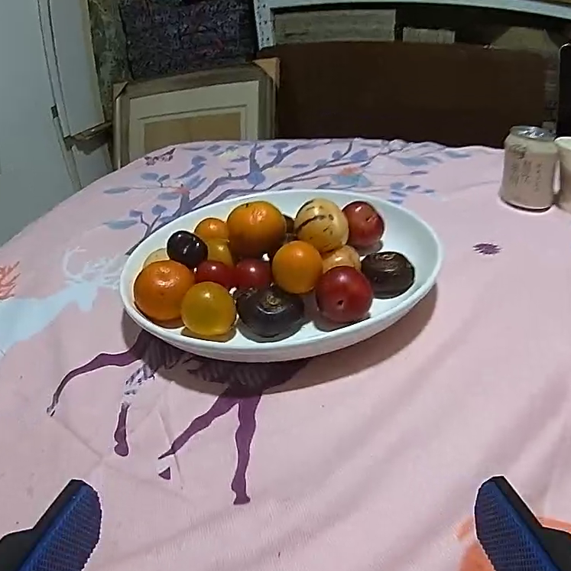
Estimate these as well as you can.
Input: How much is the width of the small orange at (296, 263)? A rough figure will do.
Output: For the small orange at (296, 263), the width is 3 cm.
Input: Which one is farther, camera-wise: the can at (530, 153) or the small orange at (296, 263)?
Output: From the camera's viewpoint, the farther of the can at (530, 153) and the small orange at (296, 263) is the can.
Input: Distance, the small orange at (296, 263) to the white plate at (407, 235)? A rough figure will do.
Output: A straight line from the small orange at (296, 263) to the white plate at (407, 235) would be 13 cm long.
